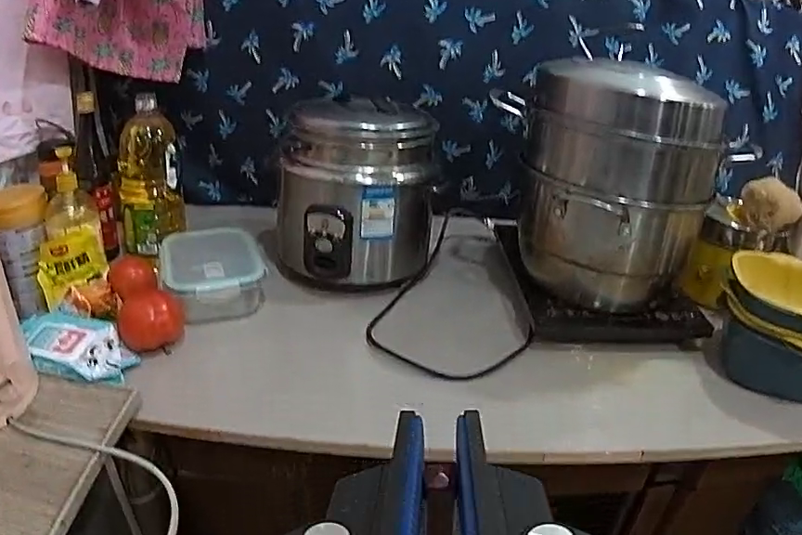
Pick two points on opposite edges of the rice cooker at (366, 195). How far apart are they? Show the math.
Real span ~ 22.5 cm
Edge pixels: (278, 191), (430, 199)
Span in pixels = sqrt((430 - 278)**2 + (199 - 191)**2) = 152 px
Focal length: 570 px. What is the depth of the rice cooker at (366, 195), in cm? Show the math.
Depth = focal length * real span / span in pixels = 570 * 22.5 / 152 = 84.4 cm
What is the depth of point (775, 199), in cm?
82.1
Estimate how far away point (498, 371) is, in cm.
71.0
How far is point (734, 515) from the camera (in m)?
0.86
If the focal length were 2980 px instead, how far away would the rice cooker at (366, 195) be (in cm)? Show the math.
Depth = focal length * real span / span in pixels = 2980 * 22.5 / 152 = 441.1 cm
